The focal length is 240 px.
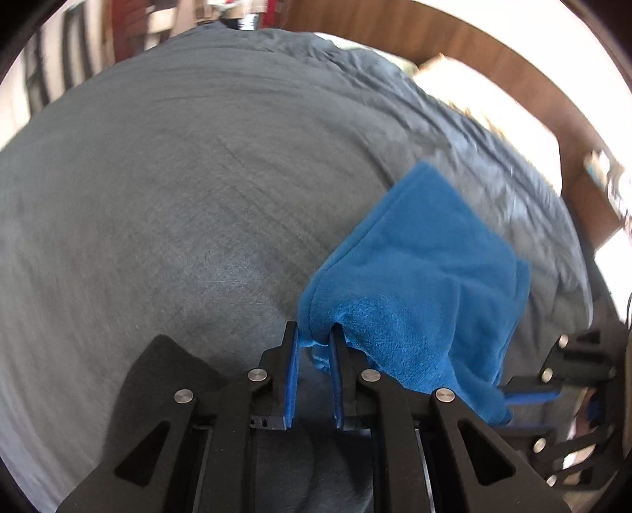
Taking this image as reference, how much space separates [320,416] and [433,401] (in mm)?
112

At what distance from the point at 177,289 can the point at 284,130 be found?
26.2cm

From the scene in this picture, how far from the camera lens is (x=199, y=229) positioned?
0.202m

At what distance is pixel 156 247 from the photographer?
18.4 cm

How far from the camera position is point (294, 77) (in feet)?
1.453

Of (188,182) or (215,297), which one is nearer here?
(215,297)

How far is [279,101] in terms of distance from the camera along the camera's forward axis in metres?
0.356

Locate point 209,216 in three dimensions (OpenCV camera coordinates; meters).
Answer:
(-0.098, -0.051, 0.210)

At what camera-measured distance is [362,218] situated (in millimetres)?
250

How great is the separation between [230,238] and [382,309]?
144mm

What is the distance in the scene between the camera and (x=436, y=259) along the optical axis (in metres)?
0.169

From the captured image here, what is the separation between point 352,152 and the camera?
1.018ft

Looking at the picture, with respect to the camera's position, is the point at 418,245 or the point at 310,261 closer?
the point at 418,245

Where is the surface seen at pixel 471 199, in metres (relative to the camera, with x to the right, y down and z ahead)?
(0.263, -0.120, 0.334)

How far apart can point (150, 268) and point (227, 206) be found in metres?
0.094

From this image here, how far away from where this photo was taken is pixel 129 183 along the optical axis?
0.689 ft

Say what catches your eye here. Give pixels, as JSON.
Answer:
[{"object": "wooden headboard", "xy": [494, 51]}, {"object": "pants", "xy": [415, 276]}]

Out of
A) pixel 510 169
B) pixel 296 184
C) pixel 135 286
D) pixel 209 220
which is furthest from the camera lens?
pixel 510 169
